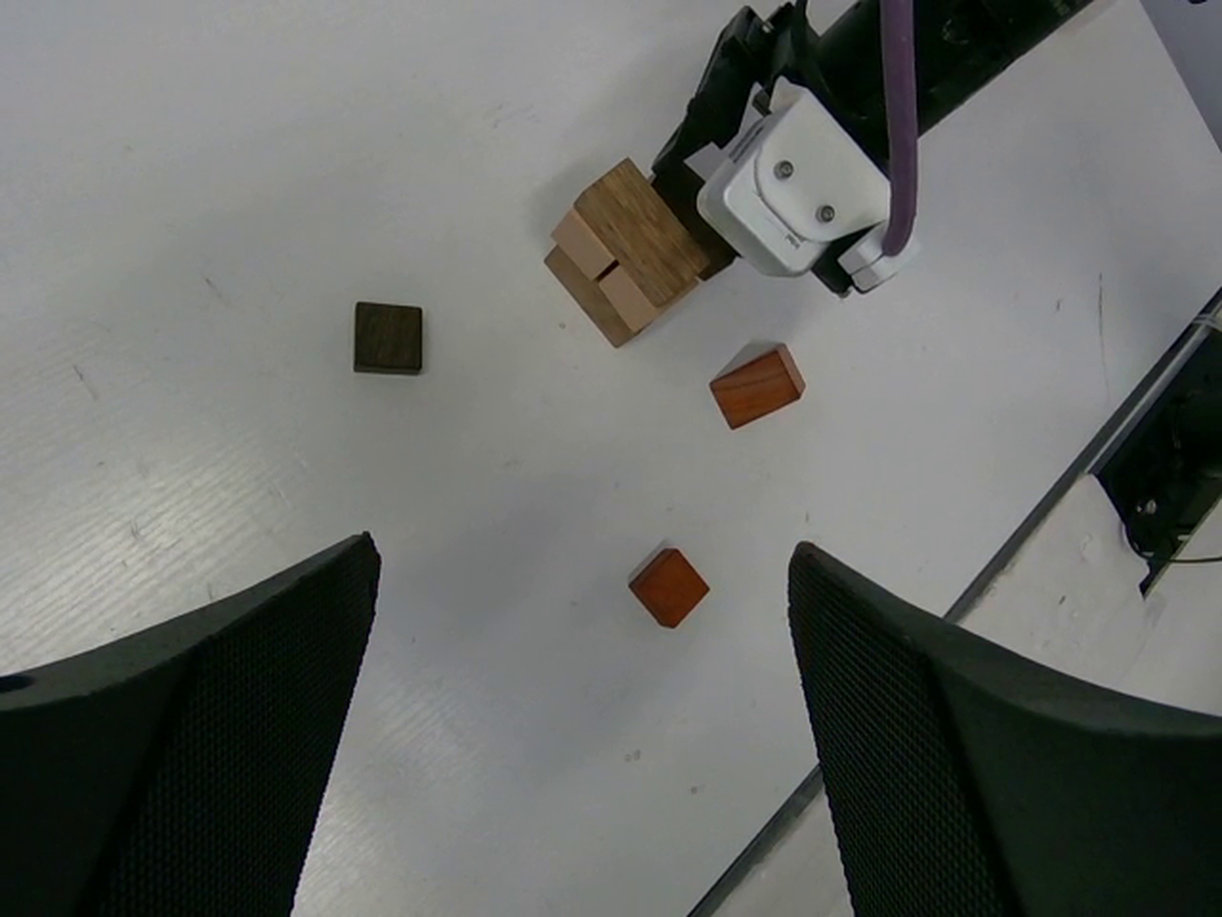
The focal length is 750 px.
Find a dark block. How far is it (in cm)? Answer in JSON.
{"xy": [388, 329], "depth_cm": 34.2}
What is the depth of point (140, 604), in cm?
30.6
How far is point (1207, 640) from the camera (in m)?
0.572
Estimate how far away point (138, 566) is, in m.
0.308
